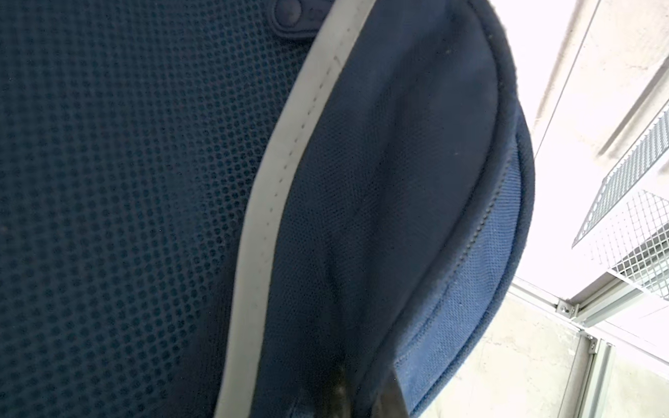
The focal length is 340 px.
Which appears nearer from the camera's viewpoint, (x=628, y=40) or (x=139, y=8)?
(x=139, y=8)

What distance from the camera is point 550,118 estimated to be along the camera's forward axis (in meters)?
0.359

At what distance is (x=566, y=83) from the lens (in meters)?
0.318

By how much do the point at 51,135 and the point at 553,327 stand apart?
858mm

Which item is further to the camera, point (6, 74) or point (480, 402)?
point (480, 402)

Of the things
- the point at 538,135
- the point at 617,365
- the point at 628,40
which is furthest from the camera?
the point at 617,365

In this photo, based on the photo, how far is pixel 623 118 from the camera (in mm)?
309

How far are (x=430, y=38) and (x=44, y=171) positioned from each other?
0.078 m

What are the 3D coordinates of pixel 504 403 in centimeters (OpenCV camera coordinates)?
(33.8, 35.8, 66.9)

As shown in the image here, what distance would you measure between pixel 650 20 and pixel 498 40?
0.944 feet

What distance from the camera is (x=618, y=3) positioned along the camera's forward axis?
0.241 m

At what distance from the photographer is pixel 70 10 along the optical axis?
0.206ft

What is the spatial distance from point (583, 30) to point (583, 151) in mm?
145

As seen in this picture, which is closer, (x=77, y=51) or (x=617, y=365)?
(x=77, y=51)

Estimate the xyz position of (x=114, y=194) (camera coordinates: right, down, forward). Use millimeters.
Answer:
(-41, -3, 67)

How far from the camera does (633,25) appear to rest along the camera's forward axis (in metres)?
0.246

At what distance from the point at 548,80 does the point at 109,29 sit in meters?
0.381

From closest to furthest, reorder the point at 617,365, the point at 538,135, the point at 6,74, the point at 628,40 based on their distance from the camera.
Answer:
the point at 6,74 → the point at 628,40 → the point at 538,135 → the point at 617,365

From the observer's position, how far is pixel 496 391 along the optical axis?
68.2 cm

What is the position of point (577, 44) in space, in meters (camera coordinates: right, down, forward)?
(0.219, -0.139, 0.283)

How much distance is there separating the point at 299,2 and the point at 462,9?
36 mm

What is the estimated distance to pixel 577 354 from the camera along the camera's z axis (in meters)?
0.672

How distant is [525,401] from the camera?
0.662m
